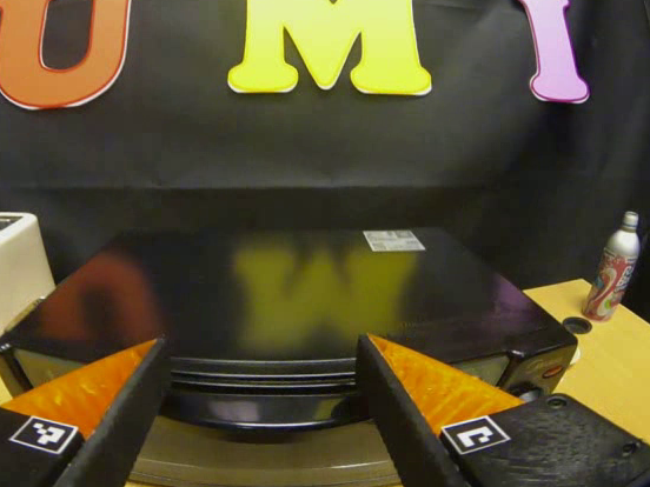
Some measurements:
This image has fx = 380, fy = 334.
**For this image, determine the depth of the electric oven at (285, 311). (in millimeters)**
203 mm

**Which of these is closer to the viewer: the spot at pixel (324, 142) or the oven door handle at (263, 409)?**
The oven door handle at (263, 409)

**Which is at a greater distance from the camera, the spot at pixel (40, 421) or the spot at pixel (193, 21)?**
The spot at pixel (193, 21)

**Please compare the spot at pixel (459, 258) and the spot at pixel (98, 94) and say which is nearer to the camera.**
The spot at pixel (459, 258)

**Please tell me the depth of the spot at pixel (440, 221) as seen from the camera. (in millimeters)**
604 mm

